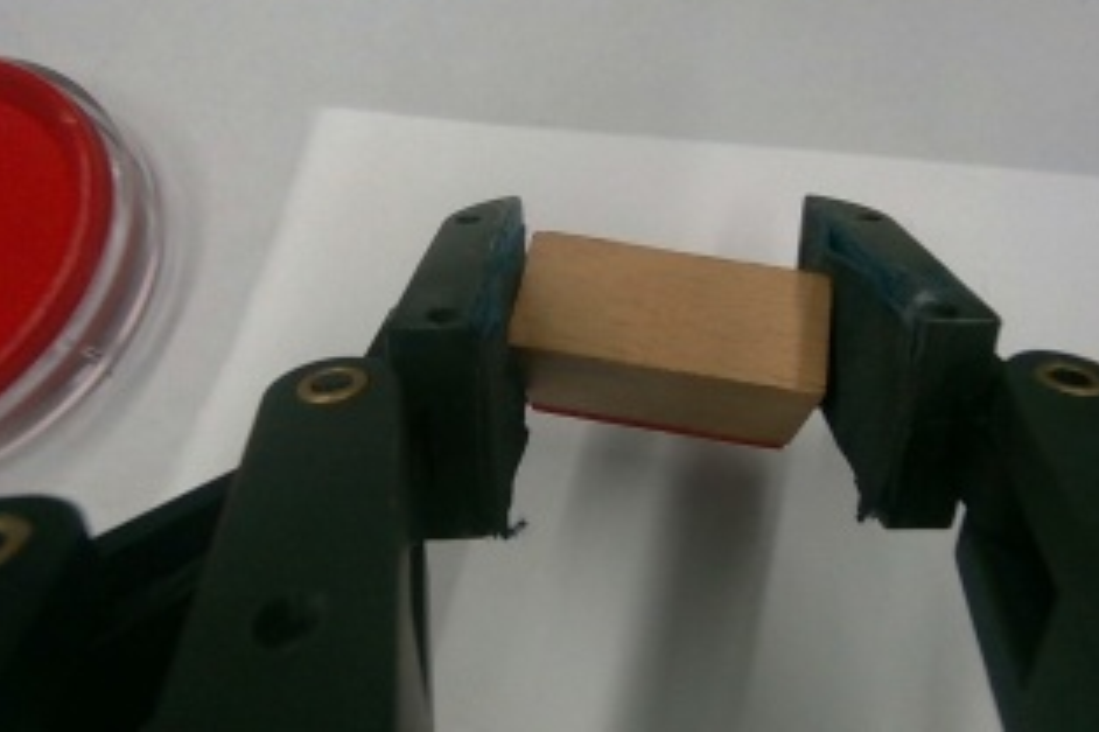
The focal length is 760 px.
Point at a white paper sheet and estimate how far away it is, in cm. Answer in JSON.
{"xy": [691, 600], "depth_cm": 11.3}
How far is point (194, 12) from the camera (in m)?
0.159
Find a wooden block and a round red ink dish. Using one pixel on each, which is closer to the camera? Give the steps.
Wooden block: at (666, 337), depth ≈ 8.9 cm
Round red ink dish: at (22, 250), depth ≈ 12.6 cm
Comparison: 8.9 < 12.6
Closer: wooden block
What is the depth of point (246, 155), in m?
0.146
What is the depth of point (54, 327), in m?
0.121
